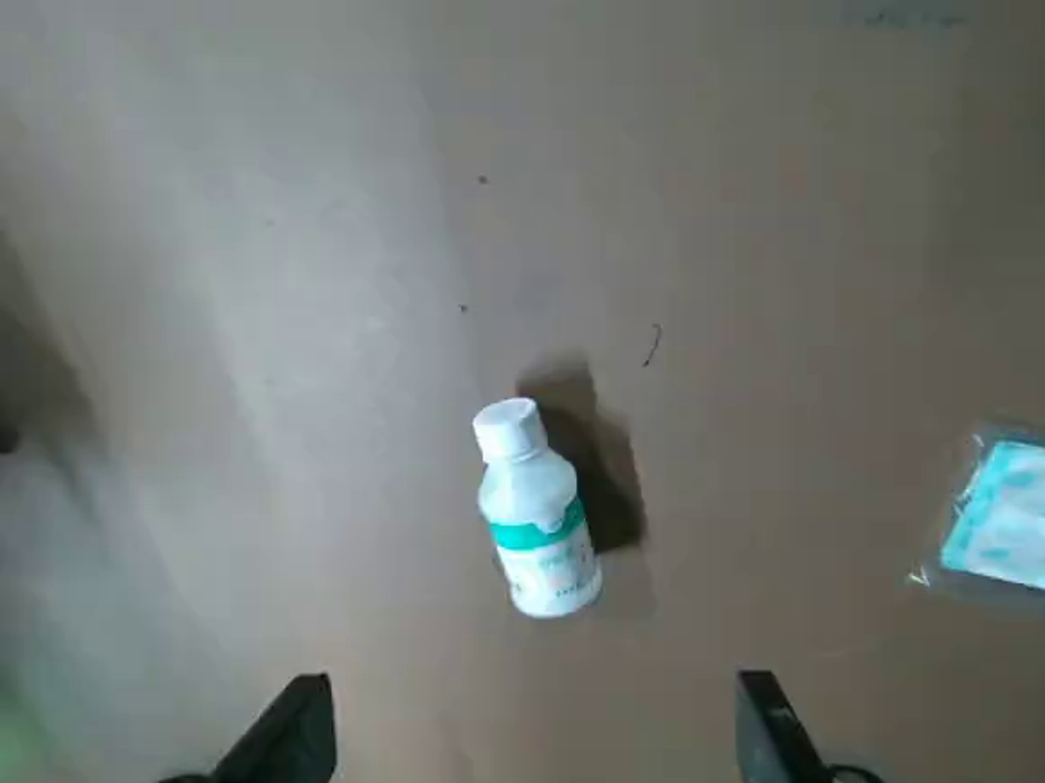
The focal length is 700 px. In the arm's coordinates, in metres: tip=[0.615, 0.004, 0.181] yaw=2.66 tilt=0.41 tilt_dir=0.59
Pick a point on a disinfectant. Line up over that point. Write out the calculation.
Disinfectant: at (536, 512)
Going straight down, the gripper lands at: (642, 379)
Error right in the image ≈ -0.040 m
Error up in the image ≈ -0.050 m
Image right, in the arm's axes = (cos(yaw), sin(yaw)) = (cos(2.66), sin(2.66)) = (-0.886, 0.463)
Image up, in the arm's axes = (-sin(yaw), cos(yaw)) = (-0.463, -0.886)
Move = error right * image right + error up * image up = -0.040 * (-0.886, 0.463) + (-0.050) * (-0.463, -0.886) = (0.059, 0.026) m
New position = tip + move = (0.615, 0.004) + (0.059, 0.026) = (0.674, 0.030) m
Length of the move = sqrt(0.059^2 + 0.026^2) = 0.064 m
Lined up to begin with (within 0.02 m)? 0.064 >= 0.02, so no
